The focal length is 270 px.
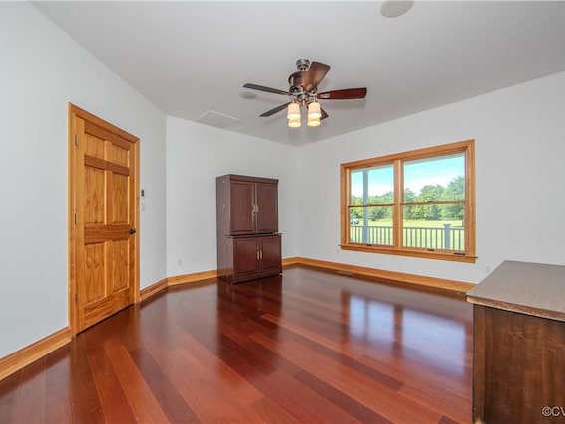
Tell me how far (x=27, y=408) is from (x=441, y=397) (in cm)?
245

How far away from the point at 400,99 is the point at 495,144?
1387mm

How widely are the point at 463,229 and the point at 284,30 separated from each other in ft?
11.9

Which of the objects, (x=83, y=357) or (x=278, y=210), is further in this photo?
(x=278, y=210)

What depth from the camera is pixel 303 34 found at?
237cm

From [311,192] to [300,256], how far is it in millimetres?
1510

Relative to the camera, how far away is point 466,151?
388 centimetres

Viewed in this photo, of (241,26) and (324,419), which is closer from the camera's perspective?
(324,419)

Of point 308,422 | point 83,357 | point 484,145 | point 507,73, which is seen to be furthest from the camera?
point 484,145

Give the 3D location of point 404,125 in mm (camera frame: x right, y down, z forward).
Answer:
(2048, -1444, 4487)

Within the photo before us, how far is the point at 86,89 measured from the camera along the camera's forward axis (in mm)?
2687

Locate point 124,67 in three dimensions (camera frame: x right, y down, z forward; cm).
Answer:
(-170, -156, 294)

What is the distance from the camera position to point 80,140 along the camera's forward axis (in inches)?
103

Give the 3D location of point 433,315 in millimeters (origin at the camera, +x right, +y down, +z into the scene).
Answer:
(1668, 1139, 2955)

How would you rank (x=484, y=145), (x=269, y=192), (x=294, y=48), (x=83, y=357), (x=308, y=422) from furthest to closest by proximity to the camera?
(x=269, y=192)
(x=484, y=145)
(x=294, y=48)
(x=83, y=357)
(x=308, y=422)

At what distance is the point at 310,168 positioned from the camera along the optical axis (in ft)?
20.0

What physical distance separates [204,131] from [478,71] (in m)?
4.02

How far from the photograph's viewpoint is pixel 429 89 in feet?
11.4

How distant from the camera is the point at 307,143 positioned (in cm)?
606

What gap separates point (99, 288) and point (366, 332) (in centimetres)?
278

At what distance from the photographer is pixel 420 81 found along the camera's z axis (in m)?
3.25

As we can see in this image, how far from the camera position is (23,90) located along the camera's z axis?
2070mm

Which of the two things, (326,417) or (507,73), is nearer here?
(326,417)
